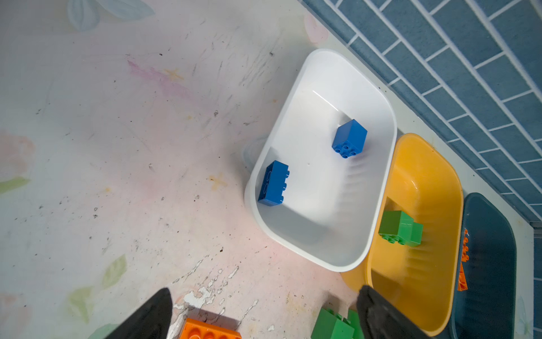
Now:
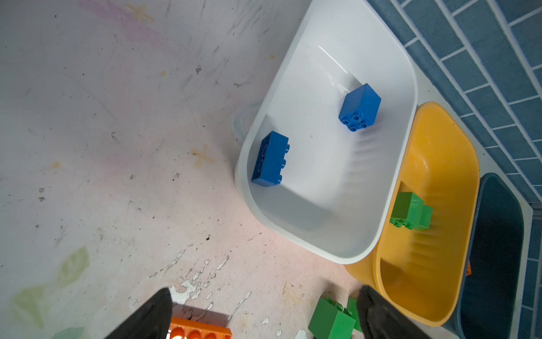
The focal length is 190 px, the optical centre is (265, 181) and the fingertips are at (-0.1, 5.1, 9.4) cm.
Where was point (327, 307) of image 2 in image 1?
[327, 316]
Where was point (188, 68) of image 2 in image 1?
[208, 112]
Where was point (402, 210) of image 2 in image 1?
[393, 227]
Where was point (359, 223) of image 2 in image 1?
[352, 236]
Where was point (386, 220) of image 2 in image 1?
[374, 233]
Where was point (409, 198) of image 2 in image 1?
[398, 216]
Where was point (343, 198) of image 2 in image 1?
[338, 216]
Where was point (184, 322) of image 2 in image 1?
[201, 323]
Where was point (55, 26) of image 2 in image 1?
[113, 88]
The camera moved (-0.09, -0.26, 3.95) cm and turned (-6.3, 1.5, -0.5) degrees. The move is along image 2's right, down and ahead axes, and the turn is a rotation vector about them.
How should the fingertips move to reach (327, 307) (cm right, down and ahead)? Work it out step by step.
In image 1: (327, 316)
Lens distortion: small
Corrected for the turn = (327, 316) rotated by (6.3, -1.5, 0.5) degrees = (317, 286)
Parallax in y = 286 - 307 = -21 px
Pixels from centre = 286 - 181 = 105 px
Depth = (focal length · move down - pixels from centre · move ahead) / parallax = (190 · (-0.26) - 105 · 3.95) / (-21) = (-49.4 - 414.75) / (-21) = -464.15 / (-21) = 22.1 cm
Right of the camera ≈ 7.3 cm
Down from the camera ≈ 13.6 cm
Offset = (right, down, depth) - fingertips = (7.3, 13.6, 22.1) - (-0.1, 5.1, 9.4) = (7.4, 8.5, 12.7) cm
Would the fingertips close on that exact spot? no
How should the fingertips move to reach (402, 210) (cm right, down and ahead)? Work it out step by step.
In image 1: (393, 227)
Lens distortion: small
Corrected for the turn = (393, 227) rotated by (6.3, -1.5, 0.5) degrees = (383, 206)
Parallax in x = 383 - 402 = -19 px
Pixels from centre = 383 - 265 = 118 px
Depth = (focal length · move right - pixels from centre · move ahead) / parallax = (190 · (-0.09) - 118 · 3.95) / (-19) = (-17.1 - 466.1) / (-19) = -483.2 / (-19) = 25.4 cm
Right of the camera ≈ 18.5 cm
Down from the camera ≈ 3.6 cm
Offset = (right, down, depth) - fingertips = (18.5, 3.6, 25.4) - (-0.1, 5.1, 9.4) = (18.6, -1.5, 16.0) cm
Would the fingertips close on that exact spot? no
